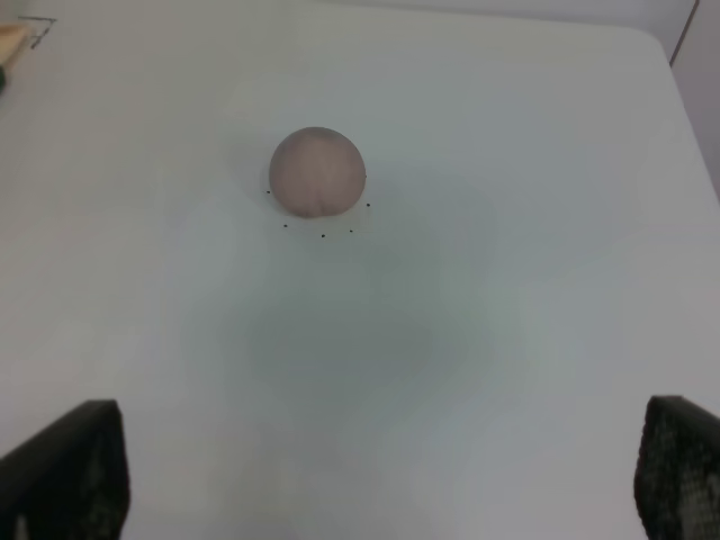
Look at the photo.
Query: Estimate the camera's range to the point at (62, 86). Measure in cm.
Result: 59.1 cm.
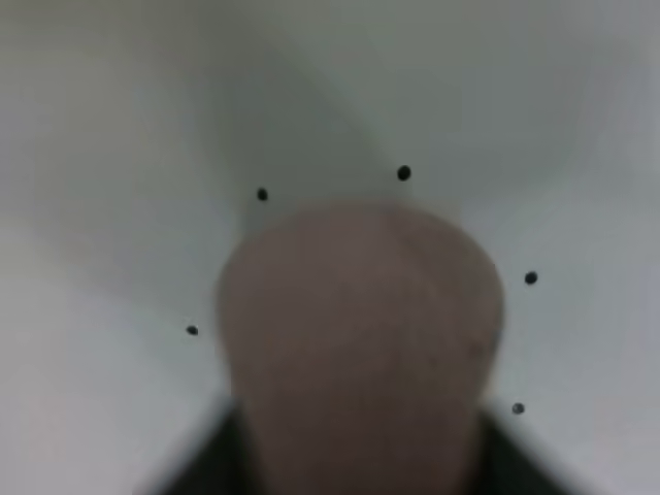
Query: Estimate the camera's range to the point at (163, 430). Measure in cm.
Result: 14.0 cm.
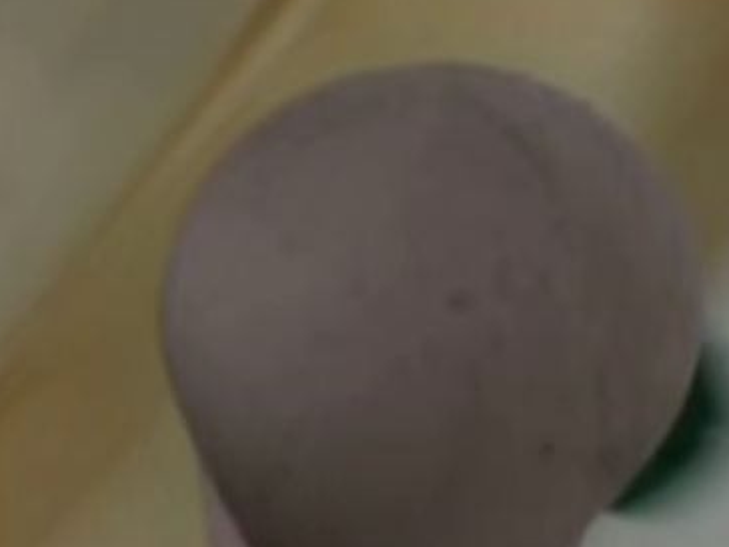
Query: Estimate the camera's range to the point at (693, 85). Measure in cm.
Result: 34.7 cm.
